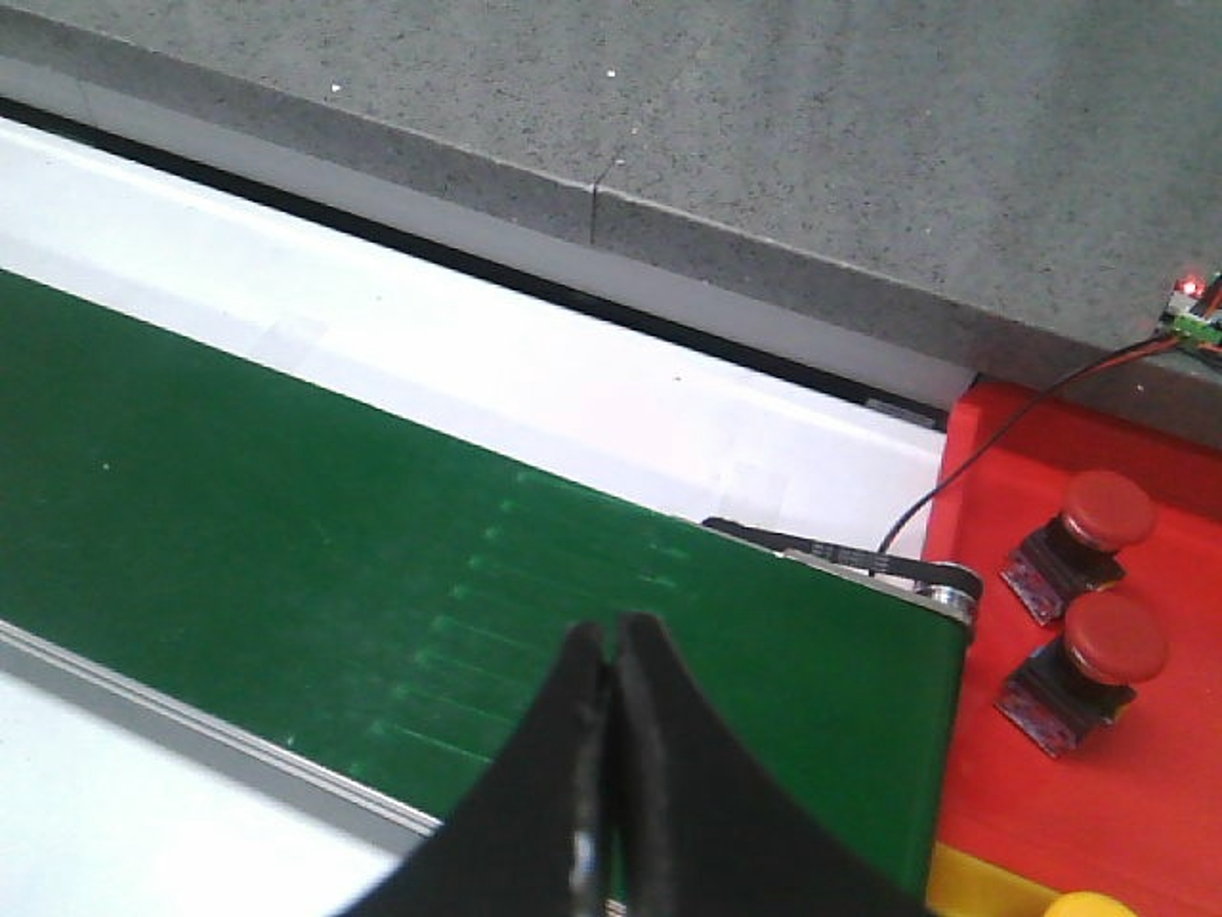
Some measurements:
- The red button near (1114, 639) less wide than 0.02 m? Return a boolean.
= false
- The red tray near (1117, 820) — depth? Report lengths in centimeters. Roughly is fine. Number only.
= 39
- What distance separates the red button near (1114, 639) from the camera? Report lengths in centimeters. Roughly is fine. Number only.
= 36
